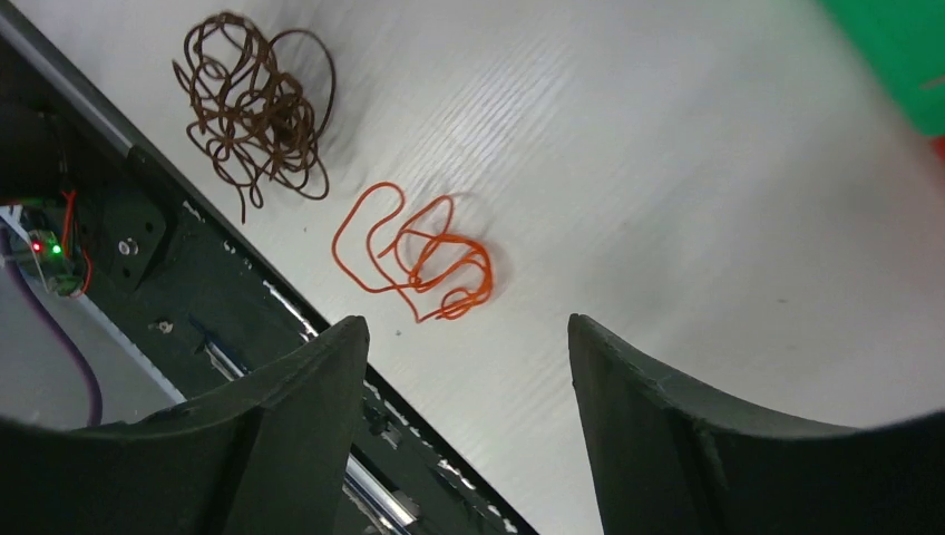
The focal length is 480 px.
* **the adjoining green plastic bin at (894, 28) separation from fingertips:** 6.0 inches.
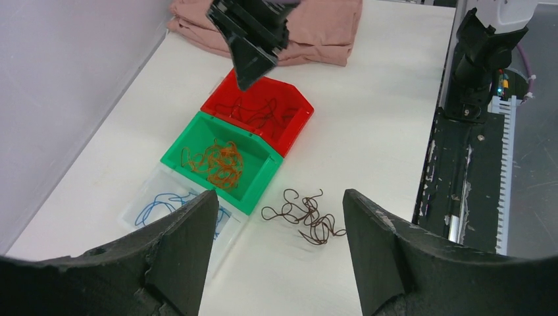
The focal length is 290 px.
* **the adjoining green plastic bin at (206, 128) separation from fingertips:** 17.4 inches.
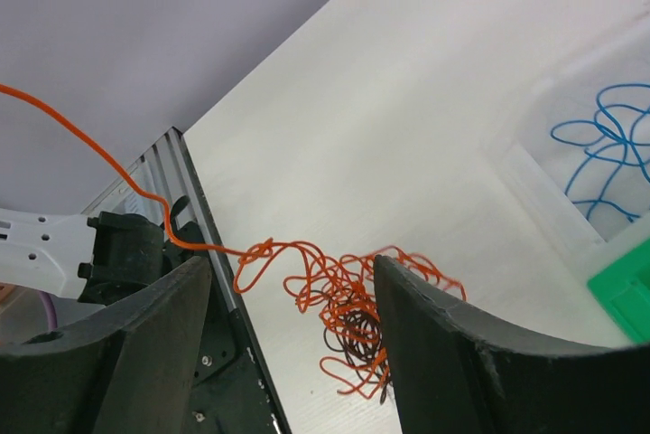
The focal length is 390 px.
* **the adjoining green plastic bin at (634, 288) separation from fingertips:** 8.3 inches.
